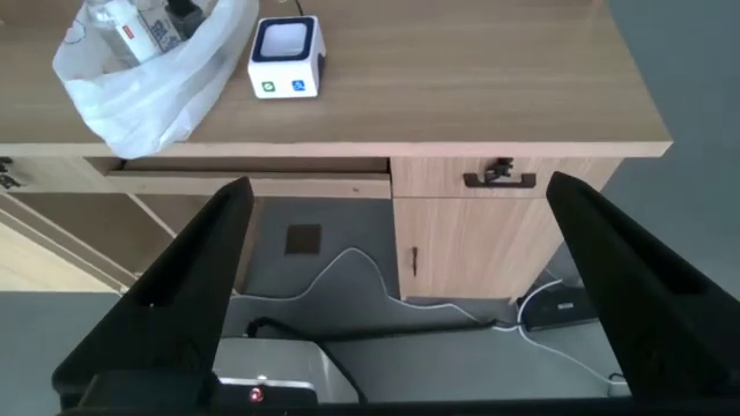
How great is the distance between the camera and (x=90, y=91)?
443 mm

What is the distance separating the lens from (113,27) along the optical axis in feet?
1.701

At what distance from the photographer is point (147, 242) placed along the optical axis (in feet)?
3.271

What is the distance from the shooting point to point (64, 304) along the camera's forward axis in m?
1.039

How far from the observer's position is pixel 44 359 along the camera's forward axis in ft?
3.172

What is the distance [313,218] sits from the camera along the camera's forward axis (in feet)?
3.641

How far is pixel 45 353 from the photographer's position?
975mm

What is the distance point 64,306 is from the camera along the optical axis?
40.81 inches
